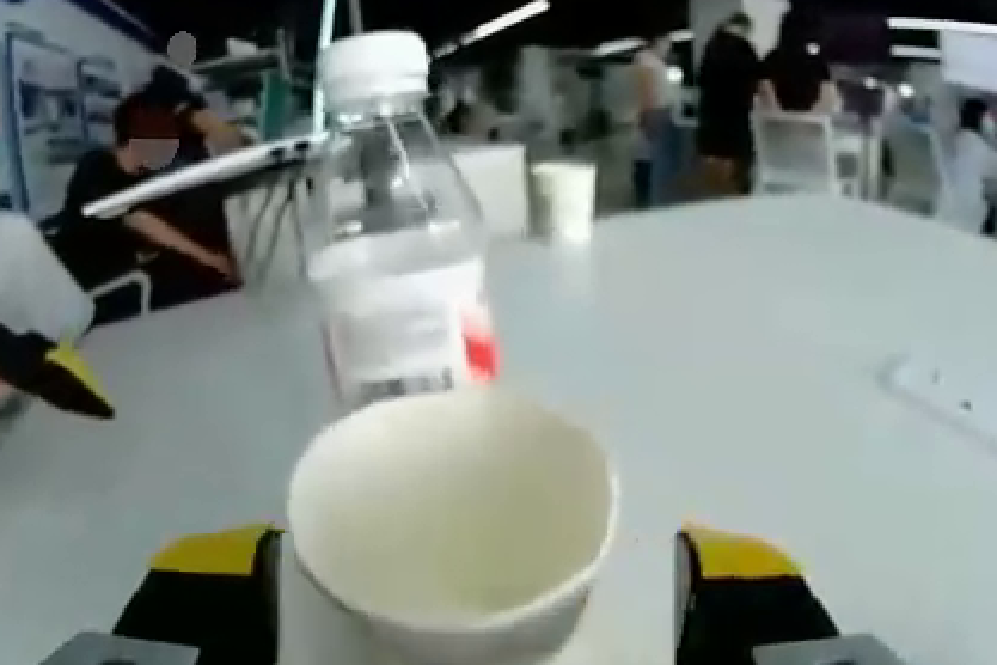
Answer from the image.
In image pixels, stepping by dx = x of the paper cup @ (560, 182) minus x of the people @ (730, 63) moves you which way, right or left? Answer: left
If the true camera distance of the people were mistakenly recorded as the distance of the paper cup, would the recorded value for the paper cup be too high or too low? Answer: too high
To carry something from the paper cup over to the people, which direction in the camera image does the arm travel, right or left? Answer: right
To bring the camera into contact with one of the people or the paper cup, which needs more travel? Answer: the people
